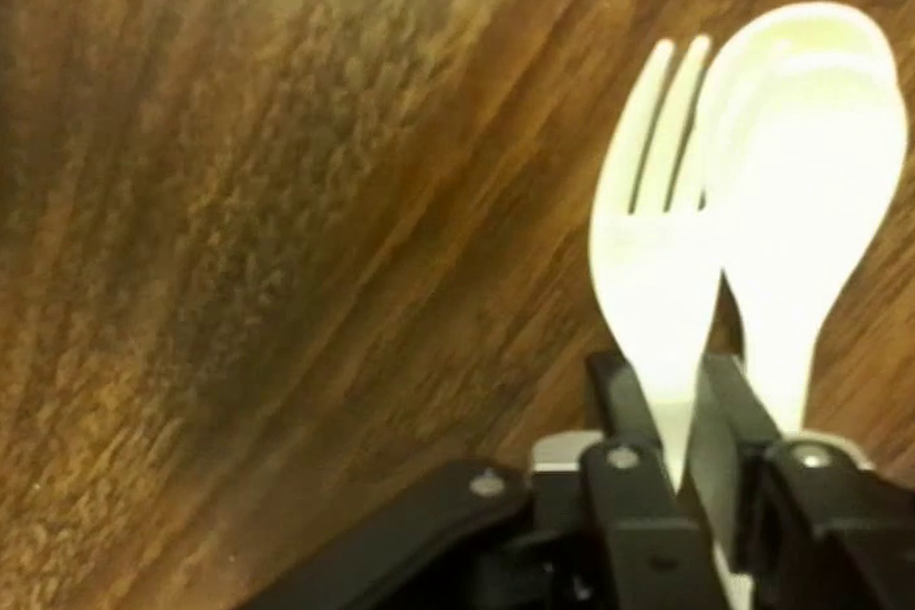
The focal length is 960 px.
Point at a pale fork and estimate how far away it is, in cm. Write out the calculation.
Pixel: (653, 271)
Edges: (591, 267), (720, 260)
Apparent span = √((720 - 591)² + (267 - 260)²) = 129 px
Real span ≈ 2.5 cm
Distance from the camera = focal length × real span / apparent span = 960 × 2.5 / 129 = 18.6 cm
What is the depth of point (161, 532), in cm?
21.2
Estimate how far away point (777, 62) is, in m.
0.176
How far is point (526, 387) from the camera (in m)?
0.206
